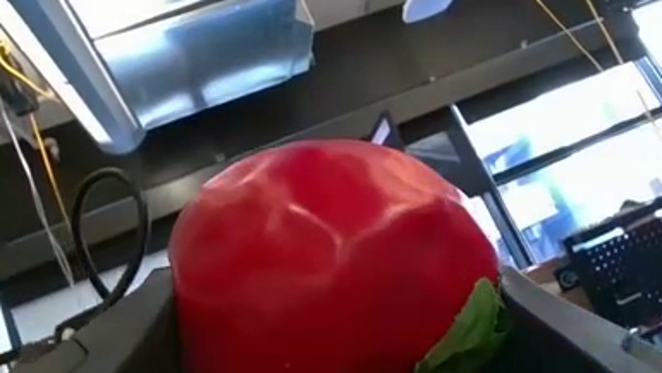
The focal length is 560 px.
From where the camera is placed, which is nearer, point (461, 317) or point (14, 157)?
point (461, 317)

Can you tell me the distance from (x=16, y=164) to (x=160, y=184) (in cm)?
95.0

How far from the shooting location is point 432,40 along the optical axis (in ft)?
13.077

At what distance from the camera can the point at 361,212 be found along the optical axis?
89mm

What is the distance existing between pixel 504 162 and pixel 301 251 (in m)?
4.044

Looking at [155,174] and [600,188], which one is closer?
[155,174]

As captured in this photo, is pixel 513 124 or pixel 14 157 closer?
pixel 14 157

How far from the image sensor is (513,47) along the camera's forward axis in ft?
13.296

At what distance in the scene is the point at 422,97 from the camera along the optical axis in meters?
3.841

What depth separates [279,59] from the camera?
3.559m

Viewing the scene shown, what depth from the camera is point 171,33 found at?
287.2 centimetres

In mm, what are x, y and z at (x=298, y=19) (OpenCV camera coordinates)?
(-201, -992, 3341)

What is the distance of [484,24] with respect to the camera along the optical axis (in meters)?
4.074

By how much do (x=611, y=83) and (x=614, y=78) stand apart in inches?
2.02

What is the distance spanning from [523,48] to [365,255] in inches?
168.74

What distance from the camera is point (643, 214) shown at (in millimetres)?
2283

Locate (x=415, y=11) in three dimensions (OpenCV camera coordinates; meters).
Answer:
(0.532, -1.122, 3.641)

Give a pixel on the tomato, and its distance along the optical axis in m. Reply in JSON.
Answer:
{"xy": [324, 315], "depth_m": 0.082}
